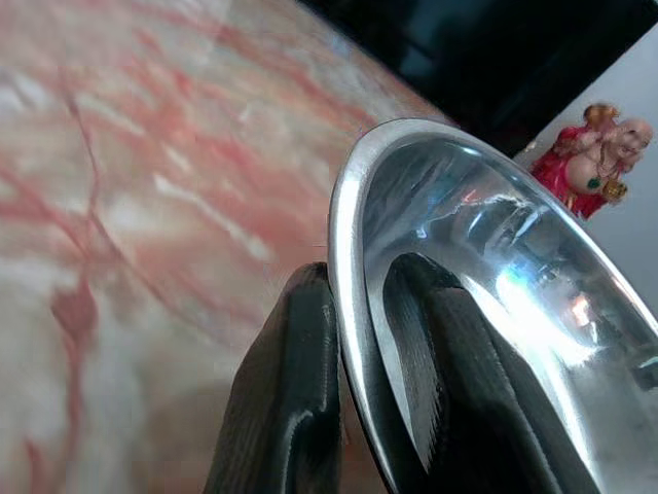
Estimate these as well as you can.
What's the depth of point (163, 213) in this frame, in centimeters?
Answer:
21.0 centimeters.
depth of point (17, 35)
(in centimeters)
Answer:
23.9 centimeters.
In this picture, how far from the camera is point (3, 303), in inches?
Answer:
5.4 inches.
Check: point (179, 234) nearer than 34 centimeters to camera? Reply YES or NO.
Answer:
YES.
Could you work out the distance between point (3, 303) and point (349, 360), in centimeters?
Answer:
12.8 centimeters.
